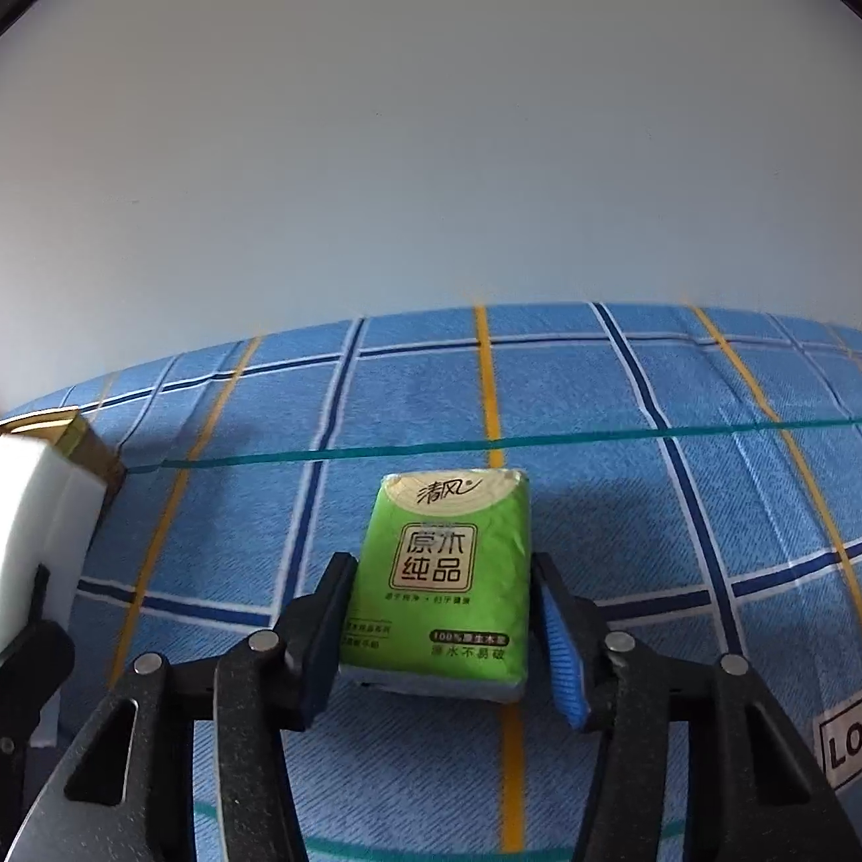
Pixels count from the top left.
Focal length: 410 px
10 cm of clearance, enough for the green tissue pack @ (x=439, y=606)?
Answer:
Yep.
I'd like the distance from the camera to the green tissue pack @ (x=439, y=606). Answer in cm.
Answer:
I'd estimate 9.7 cm.
